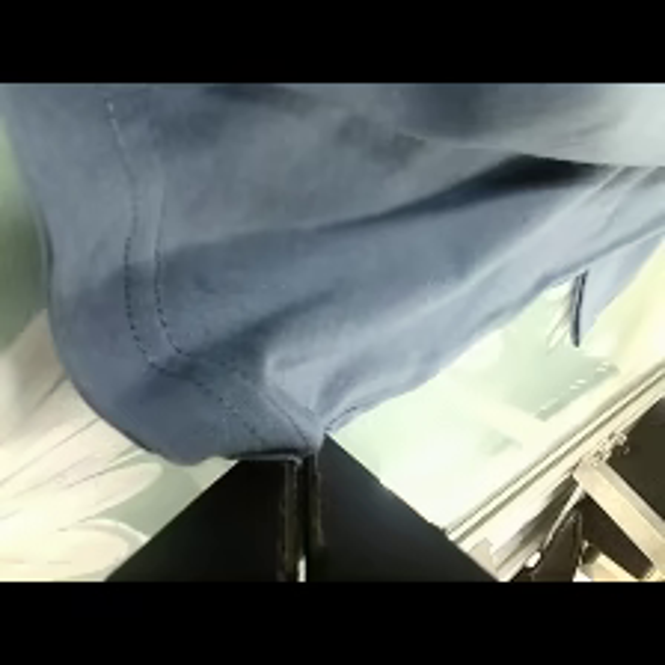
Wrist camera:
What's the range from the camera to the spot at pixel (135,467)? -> 16.6 centimeters
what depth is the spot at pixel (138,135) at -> 11.2 centimeters
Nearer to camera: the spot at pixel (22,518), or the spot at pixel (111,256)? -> the spot at pixel (111,256)
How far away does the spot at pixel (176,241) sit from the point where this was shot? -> 13.3 centimeters
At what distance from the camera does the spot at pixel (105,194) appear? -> 11.4 centimeters
